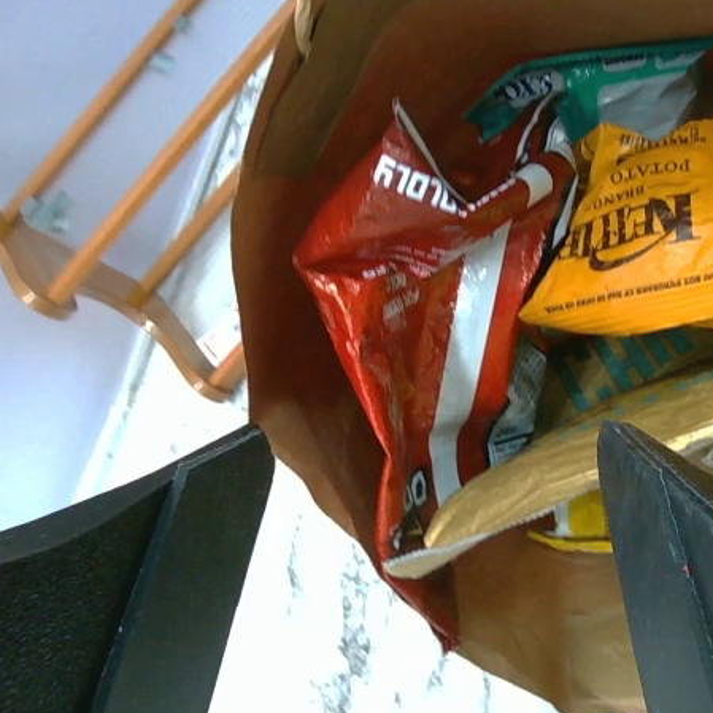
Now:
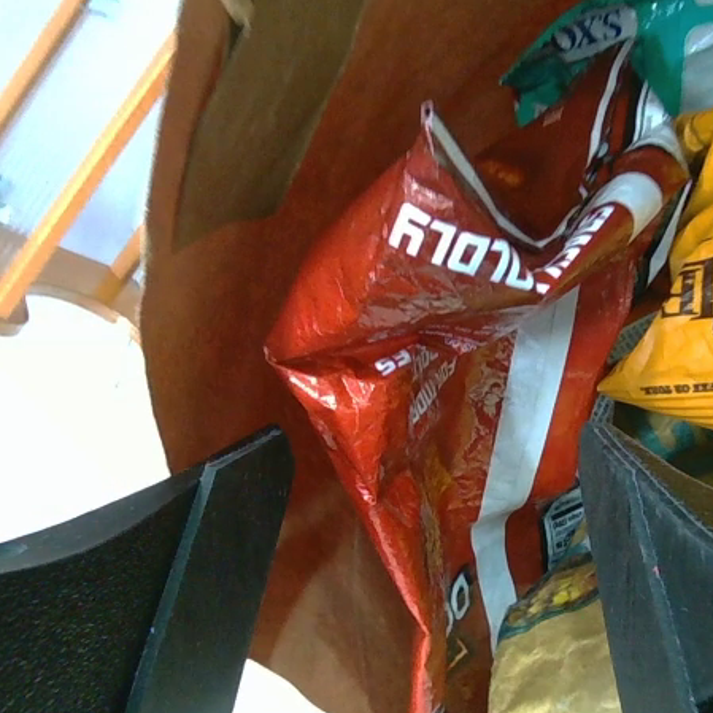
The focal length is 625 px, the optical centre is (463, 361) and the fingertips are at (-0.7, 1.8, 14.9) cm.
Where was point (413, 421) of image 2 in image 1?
[387, 316]
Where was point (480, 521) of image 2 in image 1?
[435, 430]
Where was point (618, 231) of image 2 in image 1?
[519, 195]
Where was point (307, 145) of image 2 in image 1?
[328, 137]
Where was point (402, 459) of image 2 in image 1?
[378, 341]
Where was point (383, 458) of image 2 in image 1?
[365, 330]
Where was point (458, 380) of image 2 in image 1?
[420, 308]
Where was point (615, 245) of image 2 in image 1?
[518, 205]
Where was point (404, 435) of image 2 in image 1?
[380, 322]
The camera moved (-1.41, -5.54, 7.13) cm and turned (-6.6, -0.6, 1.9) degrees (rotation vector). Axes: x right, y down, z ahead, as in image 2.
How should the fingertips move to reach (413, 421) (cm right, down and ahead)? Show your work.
Match in image 1: (387, 316)
Lens distortion: small
Corrected for the turn = (387, 316) rotated by (6.6, 0.6, -1.9) degrees = (390, 245)
Parallax in y = 245 - 421 = -176 px
Pixels from centre = 245 - 361 = -116 px
Depth = (focal length * move down - pixels from centre * move ahead) / parallax = (625 * (-5.54) - (-116) * 7.13) / (-176) = (-3462.5 - (-827.08)) / (-176) = -2635.42 / (-176) = 15.0 cm
Right of the camera = (x - centre x) * depth / focal length = (413 - 463) * 15.0 / 625 = -1.2 cm
Down from the camera = (y - centre y) * depth / focal length = (421 - 361) * 15.0 / 625 = 1.4 cm
Offset = (right, down, depth) - fingertips = (-1.2, 1.4, 15.0) - (-0.7, 1.8, 14.9) = (-0.5, -0.4, 0.1) cm
If I closed now, would that point be between the fingertips? yes
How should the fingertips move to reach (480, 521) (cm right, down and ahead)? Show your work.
Match in image 1: (435, 430)
Lens distortion: small
Corrected for the turn = (435, 430) rotated by (6.6, 0.6, -1.9) degrees = (443, 359)
Parallax in y = 359 - 521 = -162 px
Pixels from centre = 359 - 361 = -2 px
Depth = (focal length * move down - pixels from centre * move ahead) / parallax = (625 * (-5.54) - (-2) * 7.13) / (-162) = (-3462.5 - (-14.26)) / (-162) = -3448.24 / (-162) = 21.3 cm
Right of the camera = (x - centre x) * depth / focal length = (480 - 463) * 21.3 / 625 = 0.6 cm
Down from the camera = (y - centre y) * depth / focal length = (521 - 361) * 21.3 / 625 = 5.5 cm
Offset = (right, down, depth) - fingertips = (0.6, 5.5, 21.3) - (-0.7, 1.8, 14.9) = (1.3, 3.7, 6.4) cm
If I closed now, would that point be between the fingertips? no
